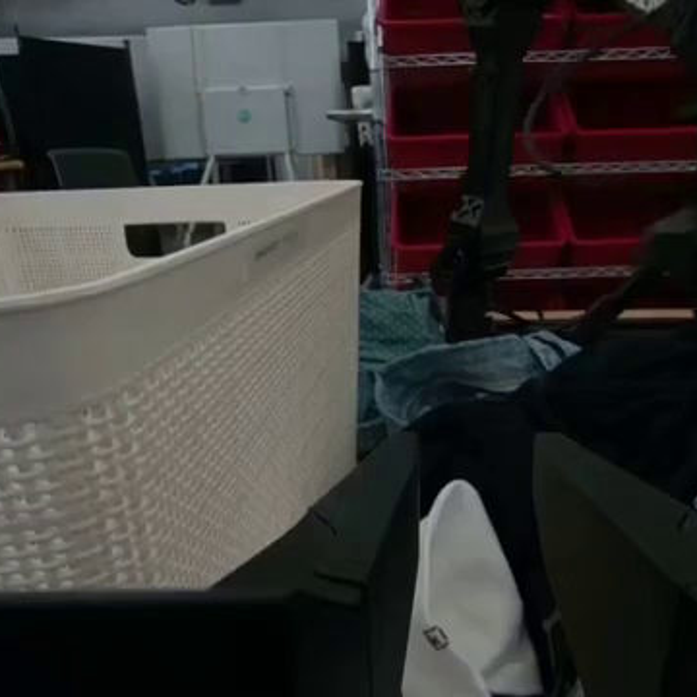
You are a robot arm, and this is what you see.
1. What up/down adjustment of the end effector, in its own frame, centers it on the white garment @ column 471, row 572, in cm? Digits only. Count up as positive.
-12.2
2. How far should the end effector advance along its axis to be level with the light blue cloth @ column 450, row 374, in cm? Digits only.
34.7
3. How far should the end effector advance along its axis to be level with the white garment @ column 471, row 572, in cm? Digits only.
12.3
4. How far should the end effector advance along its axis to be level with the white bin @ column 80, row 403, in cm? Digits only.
3.0
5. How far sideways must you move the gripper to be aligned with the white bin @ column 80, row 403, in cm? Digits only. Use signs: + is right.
-8.7
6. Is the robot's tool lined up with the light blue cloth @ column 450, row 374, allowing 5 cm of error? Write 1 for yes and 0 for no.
0
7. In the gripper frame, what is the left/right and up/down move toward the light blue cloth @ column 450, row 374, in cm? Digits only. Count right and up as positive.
[0.6, -12.1]
